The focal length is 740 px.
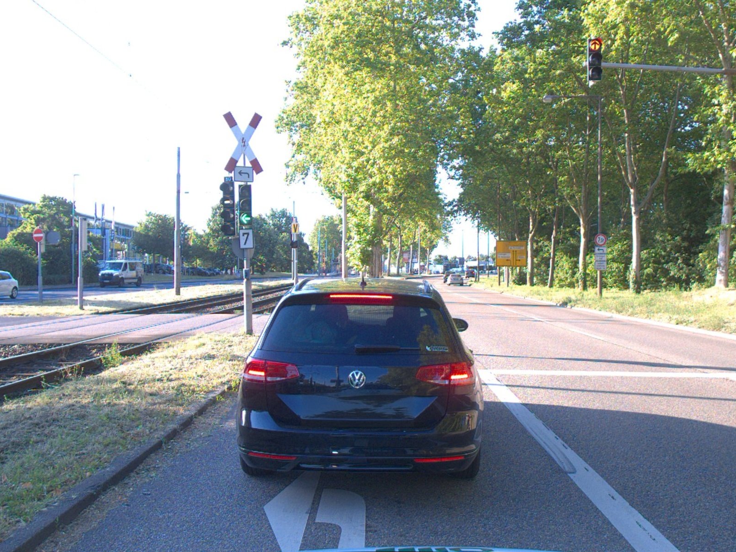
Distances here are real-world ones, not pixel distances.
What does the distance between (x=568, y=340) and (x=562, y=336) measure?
4.71 ft

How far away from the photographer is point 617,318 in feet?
88.4

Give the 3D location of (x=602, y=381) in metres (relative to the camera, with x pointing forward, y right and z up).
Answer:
(10.68, 3.40, -1.46)

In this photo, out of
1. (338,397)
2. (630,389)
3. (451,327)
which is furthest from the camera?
(630,389)

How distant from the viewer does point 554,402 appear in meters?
8.91

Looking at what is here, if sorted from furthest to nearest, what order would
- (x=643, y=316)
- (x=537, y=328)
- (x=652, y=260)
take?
(x=652, y=260) > (x=643, y=316) > (x=537, y=328)

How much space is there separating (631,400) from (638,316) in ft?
62.7

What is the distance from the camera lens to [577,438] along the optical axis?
6996mm

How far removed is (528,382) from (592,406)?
1.69m

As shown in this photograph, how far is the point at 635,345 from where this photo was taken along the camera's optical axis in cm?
1633

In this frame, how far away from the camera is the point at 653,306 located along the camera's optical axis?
26850mm

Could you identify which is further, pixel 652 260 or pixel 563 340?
pixel 652 260

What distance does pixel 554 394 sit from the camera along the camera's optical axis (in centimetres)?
948

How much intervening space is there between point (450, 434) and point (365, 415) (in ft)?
1.81

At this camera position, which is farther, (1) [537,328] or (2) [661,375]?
(1) [537,328]

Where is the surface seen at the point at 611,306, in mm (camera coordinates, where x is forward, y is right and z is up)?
(30722, 10185, -1209)

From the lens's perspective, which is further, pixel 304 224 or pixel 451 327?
pixel 304 224

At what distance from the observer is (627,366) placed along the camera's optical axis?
12328mm

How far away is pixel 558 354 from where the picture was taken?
1423 centimetres

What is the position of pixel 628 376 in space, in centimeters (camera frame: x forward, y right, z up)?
(1108, 393, -145)

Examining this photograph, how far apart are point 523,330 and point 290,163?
157 ft

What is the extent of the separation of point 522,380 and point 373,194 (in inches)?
1254

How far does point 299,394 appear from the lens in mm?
4805
